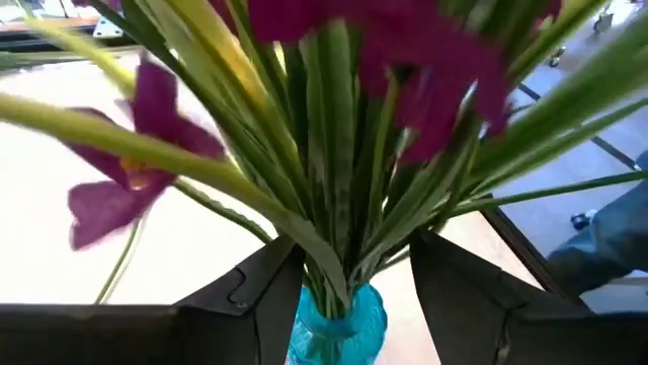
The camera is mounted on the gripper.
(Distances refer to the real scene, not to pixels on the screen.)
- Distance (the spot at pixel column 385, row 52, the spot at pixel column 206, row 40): 38mm
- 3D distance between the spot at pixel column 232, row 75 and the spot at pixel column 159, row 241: 318mm
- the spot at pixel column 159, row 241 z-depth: 340mm
